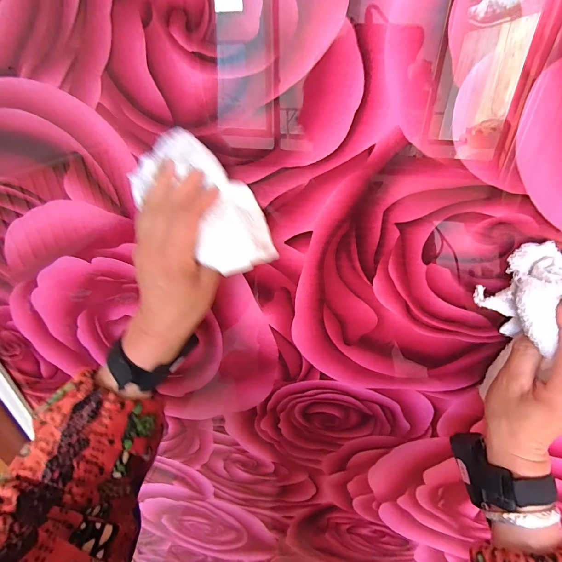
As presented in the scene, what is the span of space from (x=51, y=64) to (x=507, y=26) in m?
0.346

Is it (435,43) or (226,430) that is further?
(226,430)

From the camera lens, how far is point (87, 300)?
17.55 inches

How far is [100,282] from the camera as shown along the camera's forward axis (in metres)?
0.423

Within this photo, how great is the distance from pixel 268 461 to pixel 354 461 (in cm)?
14.7

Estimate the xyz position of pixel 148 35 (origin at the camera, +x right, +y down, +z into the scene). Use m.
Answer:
(-0.102, -0.190, 0.258)

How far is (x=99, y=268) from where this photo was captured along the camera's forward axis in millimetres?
414

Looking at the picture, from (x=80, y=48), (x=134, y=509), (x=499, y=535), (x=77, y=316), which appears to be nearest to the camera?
(x=80, y=48)

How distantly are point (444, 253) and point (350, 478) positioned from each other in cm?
42.7

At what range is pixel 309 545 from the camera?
72.3cm

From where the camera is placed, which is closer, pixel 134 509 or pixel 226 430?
pixel 134 509

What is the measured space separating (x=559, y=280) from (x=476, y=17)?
20.1 centimetres

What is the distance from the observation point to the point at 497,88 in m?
0.235

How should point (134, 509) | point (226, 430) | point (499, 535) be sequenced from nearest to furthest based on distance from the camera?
point (499, 535)
point (134, 509)
point (226, 430)

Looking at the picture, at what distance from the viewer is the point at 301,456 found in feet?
1.805

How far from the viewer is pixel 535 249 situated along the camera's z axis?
277mm

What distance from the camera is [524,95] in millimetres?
234

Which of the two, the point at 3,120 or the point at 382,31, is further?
the point at 3,120

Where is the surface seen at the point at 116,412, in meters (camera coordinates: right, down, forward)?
(-0.152, 0.122, 0.308)

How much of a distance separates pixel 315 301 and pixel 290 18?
251 mm

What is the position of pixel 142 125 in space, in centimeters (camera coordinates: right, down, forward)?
(-12.8, -14.4, 30.9)

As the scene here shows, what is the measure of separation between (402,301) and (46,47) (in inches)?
15.33

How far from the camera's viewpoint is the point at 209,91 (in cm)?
27.4
